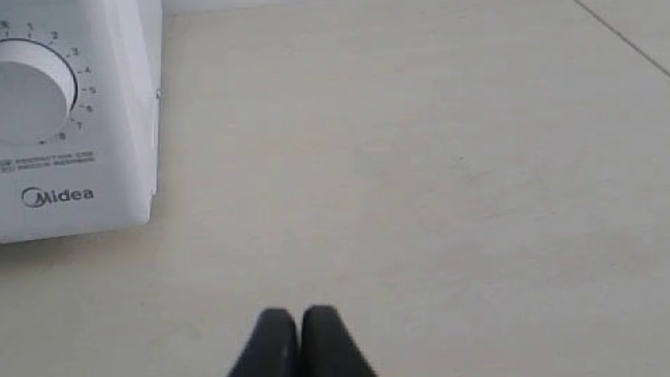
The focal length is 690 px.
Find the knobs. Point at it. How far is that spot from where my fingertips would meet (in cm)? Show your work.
Where the fingertips would meet: pixel (297, 356), depth ≈ 12.0 cm
Knobs: pixel (23, 92), depth ≈ 30.9 cm
Forward = object depth - fingertip depth = 30.9 - 12.0 = 18.9 cm
Right of the fingertips ≈ -12.2 cm
Down from the fingertips ≈ -6.7 cm
Total distance = sqrt(forward^2 + right^2 + down^2) = sqrt(18.9^2 + (-12.2)^2 + (-6.7)^2) = 23.5 cm
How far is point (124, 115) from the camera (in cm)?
35.0
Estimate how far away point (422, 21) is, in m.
0.631
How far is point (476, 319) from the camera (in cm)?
34.1
